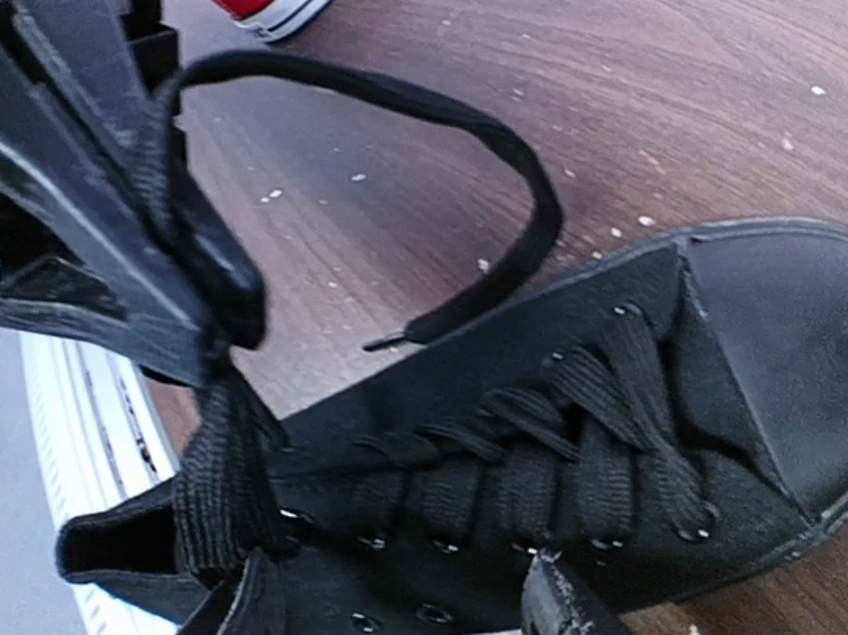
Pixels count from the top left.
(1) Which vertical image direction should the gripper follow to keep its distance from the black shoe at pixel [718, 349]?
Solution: down
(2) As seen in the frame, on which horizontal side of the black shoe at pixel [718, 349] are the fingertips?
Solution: left
